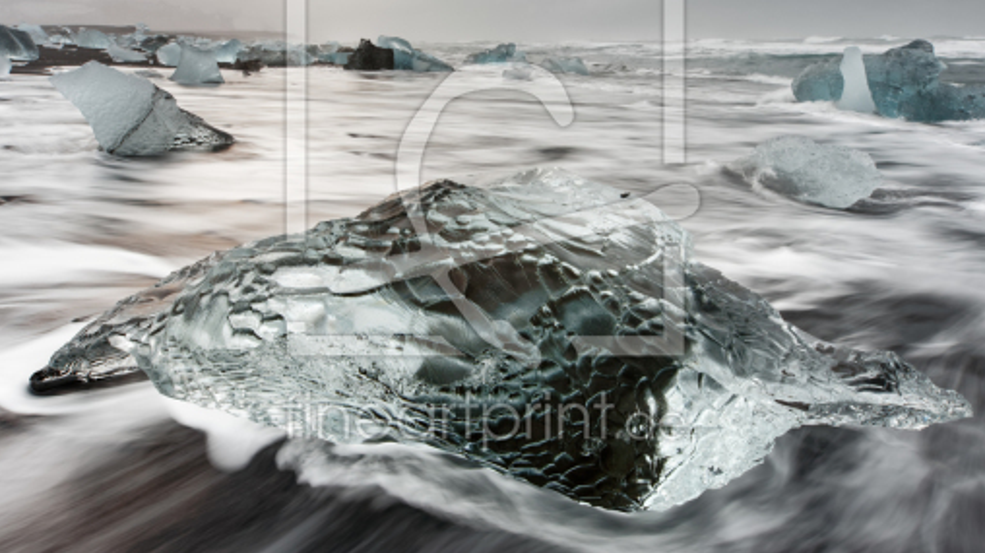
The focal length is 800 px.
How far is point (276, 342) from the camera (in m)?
1.26
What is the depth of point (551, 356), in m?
1.21
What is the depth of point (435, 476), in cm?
124.4
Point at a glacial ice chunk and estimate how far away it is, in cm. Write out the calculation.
Location: (499, 340)
Endpoints: (88, 325), (964, 402)
Apparent size = sqrt((964 - 88)^2 + (402 - 325)^2) = 879 px
Real size ≈ 139.3 cm
Distance from the camera = focal length * real size / apparent size = 800 * 139.3 / 879 = 126.8 cm
